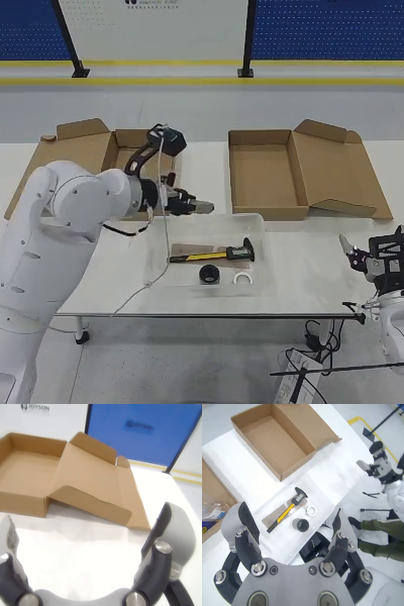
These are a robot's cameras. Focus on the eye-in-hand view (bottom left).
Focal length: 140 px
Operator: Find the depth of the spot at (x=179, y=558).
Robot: About 0.079 m
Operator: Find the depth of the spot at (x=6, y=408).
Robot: About 1.906 m
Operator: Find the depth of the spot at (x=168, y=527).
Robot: About 0.082 m
